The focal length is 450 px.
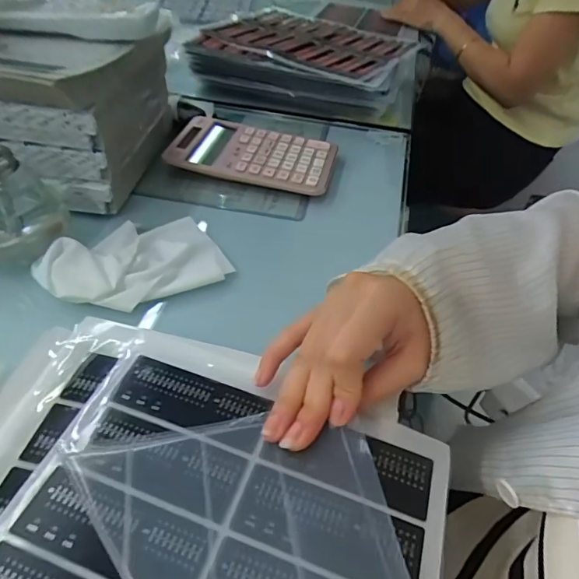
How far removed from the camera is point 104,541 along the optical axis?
0.216 metres

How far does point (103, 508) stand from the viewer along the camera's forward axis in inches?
8.91

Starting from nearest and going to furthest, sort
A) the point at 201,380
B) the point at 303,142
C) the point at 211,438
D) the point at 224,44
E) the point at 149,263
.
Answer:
1. the point at 211,438
2. the point at 201,380
3. the point at 149,263
4. the point at 303,142
5. the point at 224,44

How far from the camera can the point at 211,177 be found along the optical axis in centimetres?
48.0

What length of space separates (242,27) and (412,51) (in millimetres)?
253

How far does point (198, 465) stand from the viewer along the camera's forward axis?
24.5 cm

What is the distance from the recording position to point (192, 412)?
0.267 metres

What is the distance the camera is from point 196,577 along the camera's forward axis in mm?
209

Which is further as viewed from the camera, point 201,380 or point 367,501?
point 201,380

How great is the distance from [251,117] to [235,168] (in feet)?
0.565

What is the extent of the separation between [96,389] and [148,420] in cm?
4.0

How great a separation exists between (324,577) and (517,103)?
0.907m

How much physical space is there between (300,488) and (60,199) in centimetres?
33.8

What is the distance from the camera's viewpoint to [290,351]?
283 millimetres

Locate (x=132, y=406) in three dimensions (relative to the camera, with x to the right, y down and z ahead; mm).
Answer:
(-93, 69, 267)

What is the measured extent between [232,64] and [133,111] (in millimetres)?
202

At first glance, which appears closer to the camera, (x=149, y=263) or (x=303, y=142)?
(x=149, y=263)

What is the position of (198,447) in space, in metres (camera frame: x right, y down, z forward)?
(-0.051, 0.088, 0.251)

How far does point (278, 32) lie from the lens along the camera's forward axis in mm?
674

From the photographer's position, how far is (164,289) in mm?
359

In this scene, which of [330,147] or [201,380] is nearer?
[201,380]

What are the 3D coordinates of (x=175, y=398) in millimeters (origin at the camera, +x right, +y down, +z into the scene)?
(-69, 66, 273)

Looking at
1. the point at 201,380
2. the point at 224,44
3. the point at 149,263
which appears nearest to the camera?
the point at 201,380
